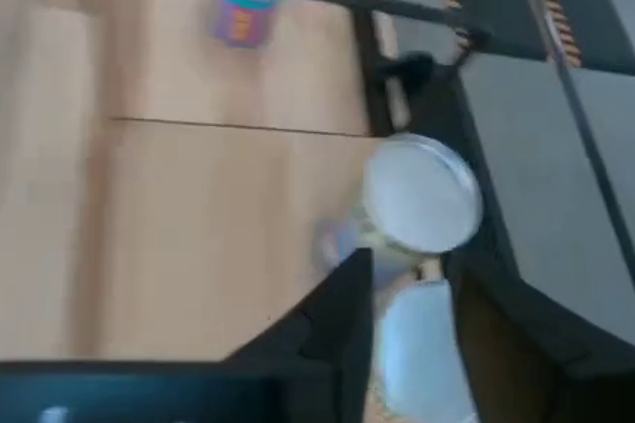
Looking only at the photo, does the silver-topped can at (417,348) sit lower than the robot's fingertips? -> yes
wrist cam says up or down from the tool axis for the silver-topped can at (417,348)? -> down
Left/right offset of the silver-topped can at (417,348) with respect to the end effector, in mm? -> right: 13 millimeters
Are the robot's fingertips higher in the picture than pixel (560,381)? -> yes
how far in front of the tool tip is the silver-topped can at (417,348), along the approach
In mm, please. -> 85 millimeters
